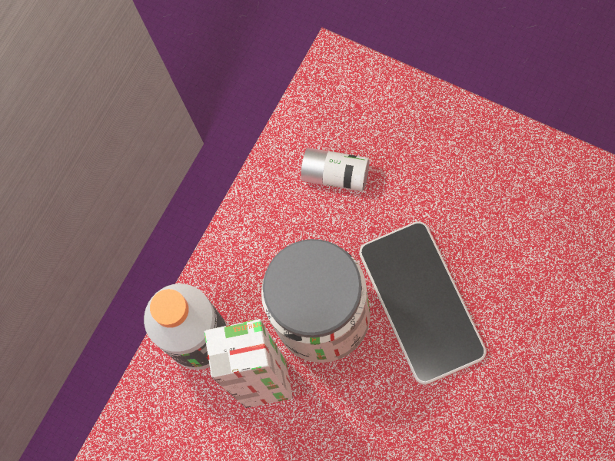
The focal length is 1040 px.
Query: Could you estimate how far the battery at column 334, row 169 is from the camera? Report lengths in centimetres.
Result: 98.5
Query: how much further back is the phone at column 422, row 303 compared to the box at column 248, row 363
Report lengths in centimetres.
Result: 17.6
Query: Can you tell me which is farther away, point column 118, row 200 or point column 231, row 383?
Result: point column 118, row 200
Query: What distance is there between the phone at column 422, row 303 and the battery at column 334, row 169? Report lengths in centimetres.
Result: 15.1
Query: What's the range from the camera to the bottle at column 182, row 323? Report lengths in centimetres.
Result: 86.6
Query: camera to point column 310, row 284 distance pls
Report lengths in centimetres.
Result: 86.5
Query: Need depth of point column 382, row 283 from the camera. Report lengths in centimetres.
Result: 97.3
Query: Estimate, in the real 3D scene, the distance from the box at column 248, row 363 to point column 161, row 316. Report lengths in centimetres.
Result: 10.3
